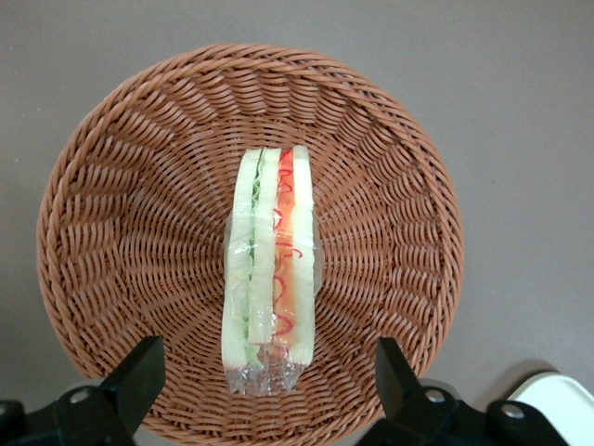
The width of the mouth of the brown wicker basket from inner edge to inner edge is 26.9cm.
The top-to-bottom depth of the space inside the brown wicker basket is 5.0cm.
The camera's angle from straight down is 9°.
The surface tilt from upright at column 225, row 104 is 26°.
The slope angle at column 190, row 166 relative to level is 1°.
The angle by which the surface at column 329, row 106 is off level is 65°.
